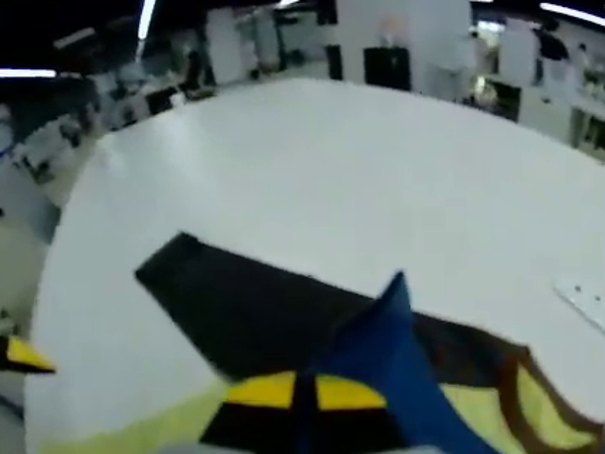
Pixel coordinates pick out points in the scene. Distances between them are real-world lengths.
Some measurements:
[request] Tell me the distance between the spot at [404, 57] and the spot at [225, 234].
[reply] 2.338 meters
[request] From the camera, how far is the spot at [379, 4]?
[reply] 2.071 meters
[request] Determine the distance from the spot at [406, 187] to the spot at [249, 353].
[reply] 0.330 meters
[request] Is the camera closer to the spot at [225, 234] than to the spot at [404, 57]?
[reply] yes
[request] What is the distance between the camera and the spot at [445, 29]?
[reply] 2.025 meters
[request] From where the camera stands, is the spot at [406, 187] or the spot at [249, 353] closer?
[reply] the spot at [249, 353]
